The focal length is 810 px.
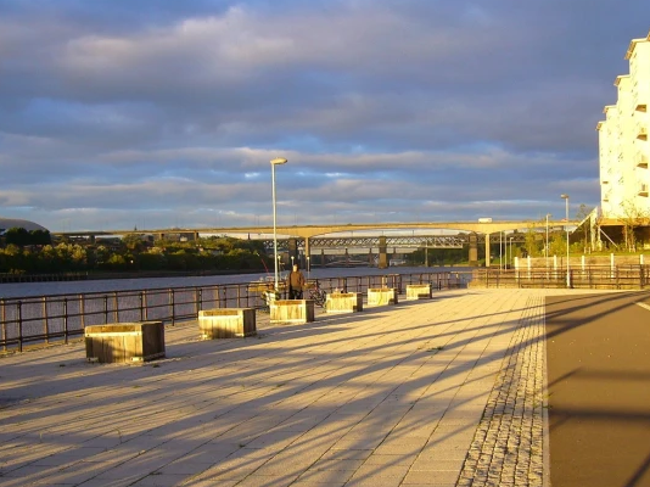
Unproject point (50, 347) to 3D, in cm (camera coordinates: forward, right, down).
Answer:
(1739, -576, 219)

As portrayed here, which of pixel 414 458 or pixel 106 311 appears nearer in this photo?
pixel 414 458

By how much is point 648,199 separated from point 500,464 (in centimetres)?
6286

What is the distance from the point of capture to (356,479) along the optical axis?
6259mm

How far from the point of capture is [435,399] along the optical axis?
9745mm

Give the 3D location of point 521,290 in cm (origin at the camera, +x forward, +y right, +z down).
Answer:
(4279, 1045, 249)

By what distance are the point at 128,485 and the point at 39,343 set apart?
13886 mm

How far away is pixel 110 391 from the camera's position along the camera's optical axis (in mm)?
10873

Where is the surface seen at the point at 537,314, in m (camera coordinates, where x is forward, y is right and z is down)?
(24.71, 6.53, 2.19)

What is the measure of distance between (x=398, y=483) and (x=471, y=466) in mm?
797

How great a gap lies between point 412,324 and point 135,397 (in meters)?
11.8

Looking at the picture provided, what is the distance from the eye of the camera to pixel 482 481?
20.0ft

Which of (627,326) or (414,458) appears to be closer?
(414,458)

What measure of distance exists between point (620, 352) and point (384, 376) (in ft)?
16.1

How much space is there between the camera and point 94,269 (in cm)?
8070

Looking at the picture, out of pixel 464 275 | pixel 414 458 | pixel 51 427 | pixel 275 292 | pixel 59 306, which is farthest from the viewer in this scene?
pixel 464 275

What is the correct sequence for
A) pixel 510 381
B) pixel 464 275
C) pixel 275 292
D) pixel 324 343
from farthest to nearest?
pixel 464 275 → pixel 275 292 → pixel 324 343 → pixel 510 381

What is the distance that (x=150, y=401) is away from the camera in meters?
10.0

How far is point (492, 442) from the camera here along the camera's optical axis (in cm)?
741

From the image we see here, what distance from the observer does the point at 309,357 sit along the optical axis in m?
14.4

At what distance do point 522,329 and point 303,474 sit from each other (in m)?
14.1

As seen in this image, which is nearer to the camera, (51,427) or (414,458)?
(414,458)

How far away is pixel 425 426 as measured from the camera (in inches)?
322
